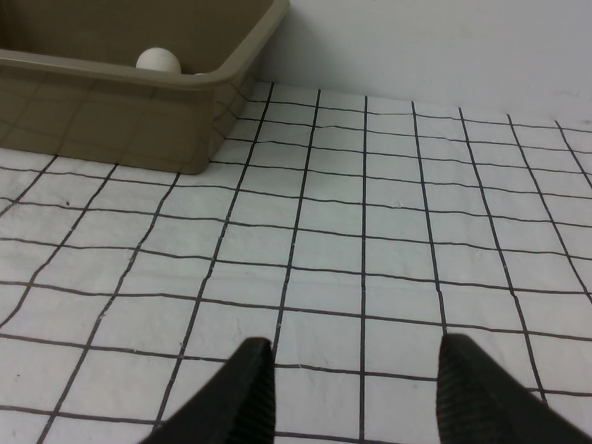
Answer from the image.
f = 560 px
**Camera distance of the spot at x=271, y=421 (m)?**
0.111 m

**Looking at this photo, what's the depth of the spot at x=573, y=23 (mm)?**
503 mm

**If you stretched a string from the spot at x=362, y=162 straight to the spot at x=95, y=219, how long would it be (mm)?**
214 mm

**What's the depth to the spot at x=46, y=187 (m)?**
0.423 m

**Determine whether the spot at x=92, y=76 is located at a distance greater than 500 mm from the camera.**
No

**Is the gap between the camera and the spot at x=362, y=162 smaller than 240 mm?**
No

